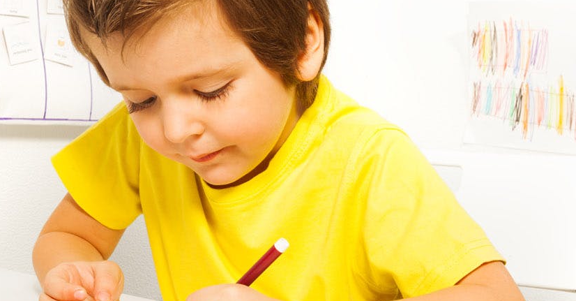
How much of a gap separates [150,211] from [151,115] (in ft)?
0.88

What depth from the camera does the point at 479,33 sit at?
1.31 meters

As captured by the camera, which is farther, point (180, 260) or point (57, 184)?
point (57, 184)

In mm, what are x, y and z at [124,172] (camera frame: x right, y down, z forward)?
(-191, 26, 1046)

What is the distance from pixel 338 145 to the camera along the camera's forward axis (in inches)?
35.8

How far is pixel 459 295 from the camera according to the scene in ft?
2.41

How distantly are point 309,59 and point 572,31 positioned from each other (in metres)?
0.51

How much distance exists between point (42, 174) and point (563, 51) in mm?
738

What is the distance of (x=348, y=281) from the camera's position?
92 centimetres

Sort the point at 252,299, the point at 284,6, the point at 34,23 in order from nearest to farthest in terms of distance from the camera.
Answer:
the point at 252,299, the point at 284,6, the point at 34,23

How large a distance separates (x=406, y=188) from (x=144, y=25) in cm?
28

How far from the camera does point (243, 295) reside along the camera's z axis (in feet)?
2.15

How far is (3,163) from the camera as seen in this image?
1.23 m

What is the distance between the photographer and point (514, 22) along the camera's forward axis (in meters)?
1.27

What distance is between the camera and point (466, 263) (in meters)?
0.77

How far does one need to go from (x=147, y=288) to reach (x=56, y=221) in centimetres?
42

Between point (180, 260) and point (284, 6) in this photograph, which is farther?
point (180, 260)

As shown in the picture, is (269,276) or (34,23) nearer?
(269,276)

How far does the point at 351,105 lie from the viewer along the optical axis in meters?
0.95

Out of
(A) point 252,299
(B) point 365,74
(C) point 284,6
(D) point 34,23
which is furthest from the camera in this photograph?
(B) point 365,74

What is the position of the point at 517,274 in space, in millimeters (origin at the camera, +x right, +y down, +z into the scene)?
(241, 131, 969)

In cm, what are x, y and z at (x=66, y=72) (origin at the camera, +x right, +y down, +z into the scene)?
(-31, -11, 126)

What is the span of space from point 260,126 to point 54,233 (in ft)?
1.13
